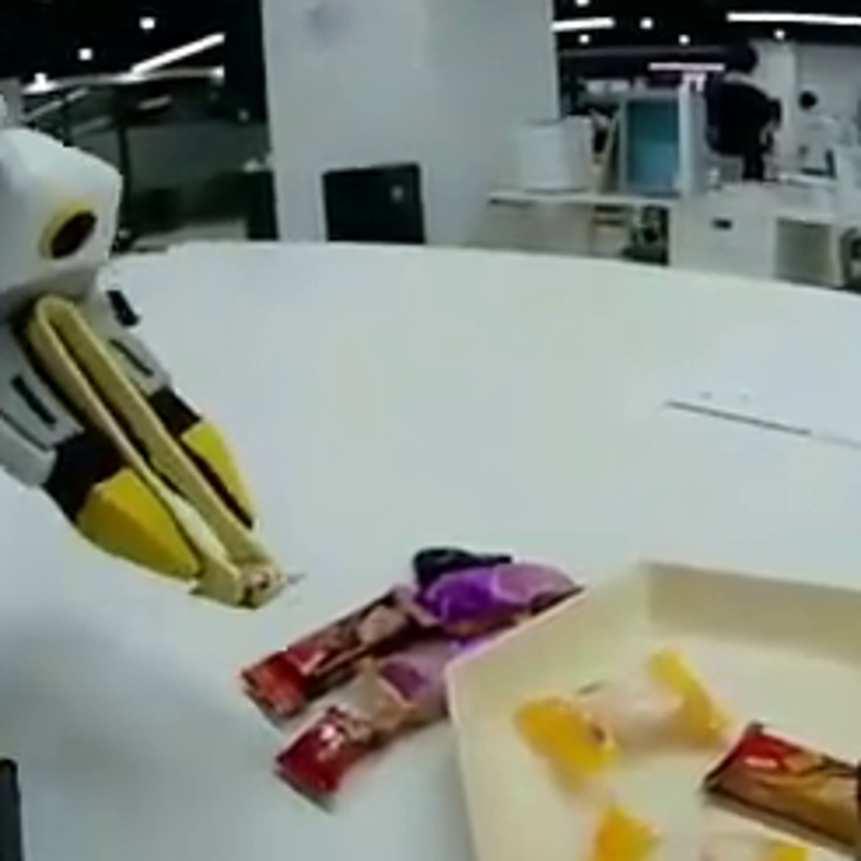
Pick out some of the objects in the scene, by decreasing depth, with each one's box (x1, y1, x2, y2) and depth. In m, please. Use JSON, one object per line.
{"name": "purple snack packet", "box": [416, 564, 578, 637], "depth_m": 0.334}
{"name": "red snack packet", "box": [242, 588, 434, 724], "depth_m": 0.299}
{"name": "yellow wrapped snack", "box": [514, 648, 732, 788], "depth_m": 0.256}
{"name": "red snack packet", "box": [704, 724, 858, 850], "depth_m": 0.208}

